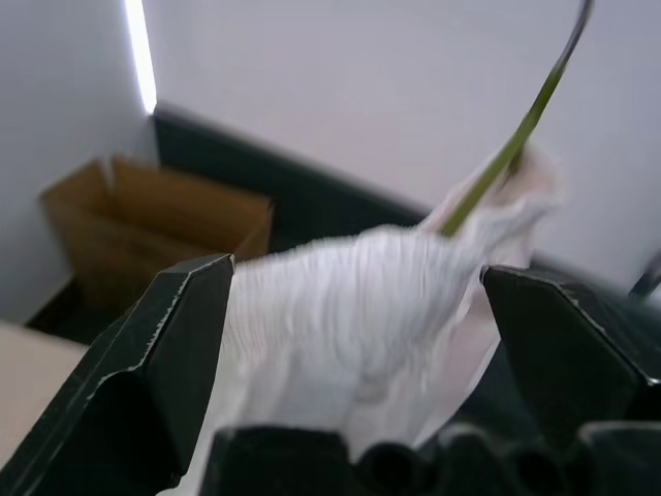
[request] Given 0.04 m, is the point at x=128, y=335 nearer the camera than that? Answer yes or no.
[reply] no
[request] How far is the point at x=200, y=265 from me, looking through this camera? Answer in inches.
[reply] about 3 in
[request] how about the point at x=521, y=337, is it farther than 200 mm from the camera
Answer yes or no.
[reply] no
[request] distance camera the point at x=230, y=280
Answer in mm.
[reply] about 102 mm
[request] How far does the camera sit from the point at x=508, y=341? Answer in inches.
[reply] about 4 in
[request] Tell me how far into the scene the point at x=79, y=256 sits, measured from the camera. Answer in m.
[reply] about 0.95 m
